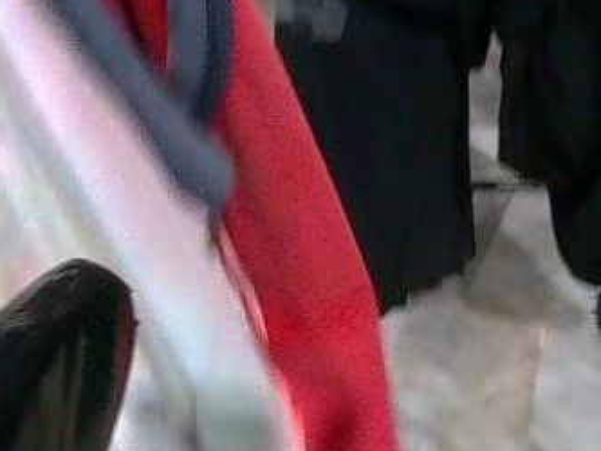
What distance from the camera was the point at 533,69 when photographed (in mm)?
652

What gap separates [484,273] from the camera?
3.622ft

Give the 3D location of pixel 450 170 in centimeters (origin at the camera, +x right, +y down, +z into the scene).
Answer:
(16.7, -6.0, 81.2)

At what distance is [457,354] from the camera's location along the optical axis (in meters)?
0.998

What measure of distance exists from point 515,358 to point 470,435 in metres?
0.137

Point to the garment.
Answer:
[275, 417]

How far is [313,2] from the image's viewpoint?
22.82 inches

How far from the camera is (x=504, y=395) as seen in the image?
3.082ft

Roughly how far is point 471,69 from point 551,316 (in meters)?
0.433

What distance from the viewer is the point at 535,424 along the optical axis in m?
0.903

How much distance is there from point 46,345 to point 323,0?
0.544 metres

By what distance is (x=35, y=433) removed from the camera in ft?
0.233

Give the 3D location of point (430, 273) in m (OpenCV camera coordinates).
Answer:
(0.155, 0.058, 0.866)

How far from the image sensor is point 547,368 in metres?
0.960
